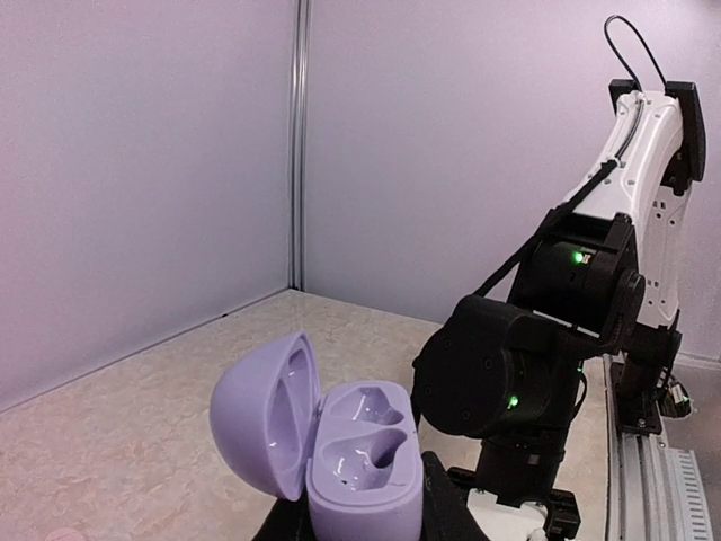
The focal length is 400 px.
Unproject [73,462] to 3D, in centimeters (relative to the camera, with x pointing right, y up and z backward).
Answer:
(-32.7, -21.7, -33.3)

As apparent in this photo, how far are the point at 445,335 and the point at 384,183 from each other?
27.24 inches

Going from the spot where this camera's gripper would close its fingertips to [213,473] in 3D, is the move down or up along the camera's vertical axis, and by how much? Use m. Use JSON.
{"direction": "down", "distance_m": 0.163}

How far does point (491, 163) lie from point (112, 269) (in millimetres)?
718

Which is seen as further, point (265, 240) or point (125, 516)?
point (265, 240)

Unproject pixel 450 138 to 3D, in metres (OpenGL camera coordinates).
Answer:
(0.179, 0.269, -0.761)

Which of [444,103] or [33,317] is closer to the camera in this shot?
[33,317]

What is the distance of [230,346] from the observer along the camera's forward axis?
2.136ft

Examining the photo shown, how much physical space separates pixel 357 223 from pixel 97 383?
63.6cm

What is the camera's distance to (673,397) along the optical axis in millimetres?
468

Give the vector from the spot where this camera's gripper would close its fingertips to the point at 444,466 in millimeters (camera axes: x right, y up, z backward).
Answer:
(90, -163, -302)

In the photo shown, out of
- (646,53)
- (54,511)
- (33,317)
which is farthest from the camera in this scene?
(646,53)

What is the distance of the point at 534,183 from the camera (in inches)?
27.60

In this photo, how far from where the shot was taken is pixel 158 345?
2.071 feet

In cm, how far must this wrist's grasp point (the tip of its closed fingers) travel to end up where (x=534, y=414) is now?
14.2

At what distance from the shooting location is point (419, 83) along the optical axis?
76.1cm

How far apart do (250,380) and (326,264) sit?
3.004ft

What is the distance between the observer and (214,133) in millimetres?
716

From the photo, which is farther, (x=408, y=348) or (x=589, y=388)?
(x=408, y=348)

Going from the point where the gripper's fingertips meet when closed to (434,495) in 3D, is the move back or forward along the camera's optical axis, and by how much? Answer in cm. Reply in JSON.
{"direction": "back", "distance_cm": 2.1}

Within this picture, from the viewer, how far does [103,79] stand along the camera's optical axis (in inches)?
18.97

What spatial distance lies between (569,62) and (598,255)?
23.52 inches

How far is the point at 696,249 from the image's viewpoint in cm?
56.2

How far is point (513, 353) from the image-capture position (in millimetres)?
182

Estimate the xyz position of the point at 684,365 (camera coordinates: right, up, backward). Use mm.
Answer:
(606, -177, -561)

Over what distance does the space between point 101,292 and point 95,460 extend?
30.5 cm

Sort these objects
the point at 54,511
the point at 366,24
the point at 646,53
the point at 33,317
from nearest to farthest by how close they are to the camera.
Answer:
the point at 54,511 → the point at 33,317 → the point at 646,53 → the point at 366,24
